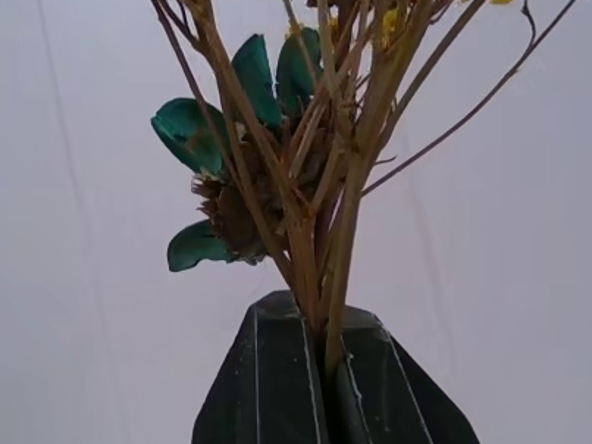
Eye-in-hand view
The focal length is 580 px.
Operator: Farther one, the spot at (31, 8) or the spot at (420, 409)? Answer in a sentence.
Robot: The spot at (31, 8) sits farther back.
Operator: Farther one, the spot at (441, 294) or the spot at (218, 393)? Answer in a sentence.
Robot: The spot at (441, 294) sits farther back.
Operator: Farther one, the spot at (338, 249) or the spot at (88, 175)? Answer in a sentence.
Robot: The spot at (88, 175) sits farther back.
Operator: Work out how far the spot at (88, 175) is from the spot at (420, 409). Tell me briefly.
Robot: About 0.653 metres, straight-line.
